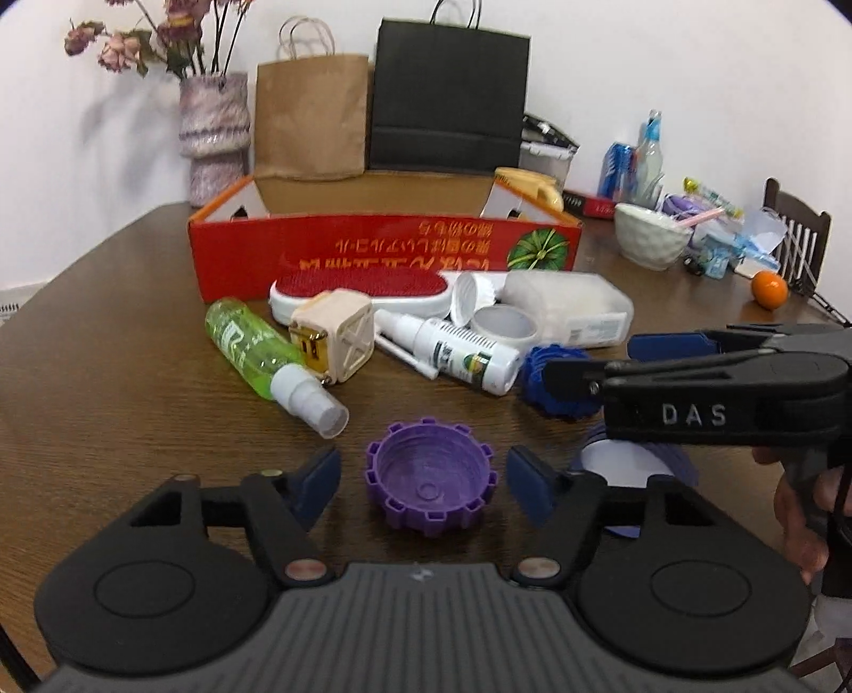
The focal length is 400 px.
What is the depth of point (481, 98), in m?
0.551
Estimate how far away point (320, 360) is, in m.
0.212
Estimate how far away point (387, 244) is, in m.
0.298
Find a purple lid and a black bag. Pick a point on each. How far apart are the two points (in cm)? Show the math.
Purple lid: at (430, 477), depth ≈ 16.9 cm
Black bag: at (451, 87), depth ≈ 53.8 cm
Offset across the image ≈ 48.8 cm
Depth offset = 53.8 - 16.9 = 36.9 cm
Distance = √(offset across the image² + depth offset²) = √(48.8² + 36.9²) = 61.2 cm
